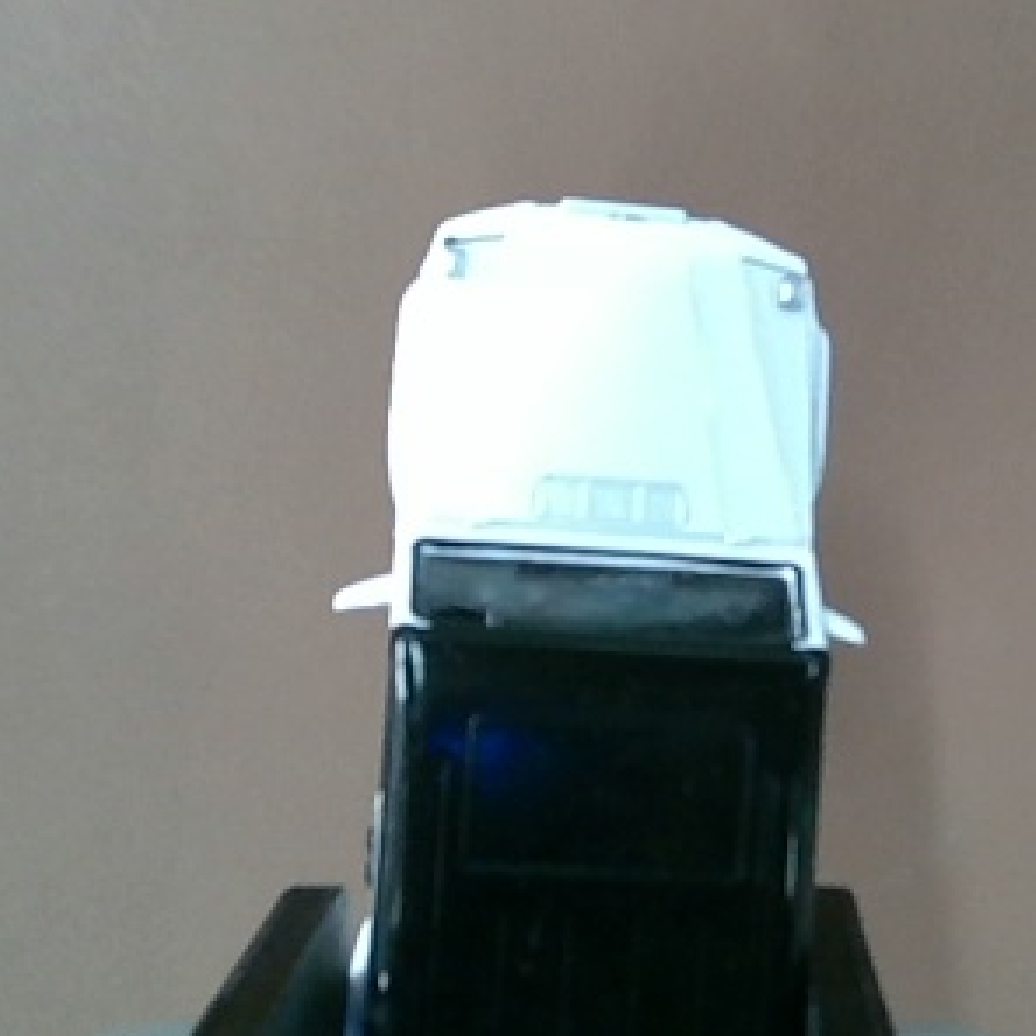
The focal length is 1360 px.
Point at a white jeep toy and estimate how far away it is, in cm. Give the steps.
Location: (617, 411)
Opposite edges: (386, 750), (820, 750)
Apparent size = 820 - 386 = 434 px
Real size ~ 4.2 cm
Distance from the camera = focal length * real size / apparent size = 1360 * 4.2 / 434 = 13.2 cm
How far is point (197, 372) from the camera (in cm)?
25.9
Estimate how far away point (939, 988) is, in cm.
26.6
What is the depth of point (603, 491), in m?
0.142
